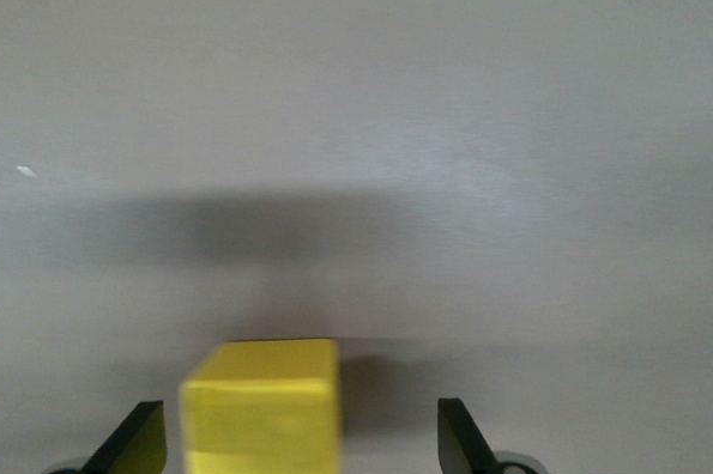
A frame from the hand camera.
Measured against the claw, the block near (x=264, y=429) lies left.
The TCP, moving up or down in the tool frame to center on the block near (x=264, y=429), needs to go 0.2 centimetres down.
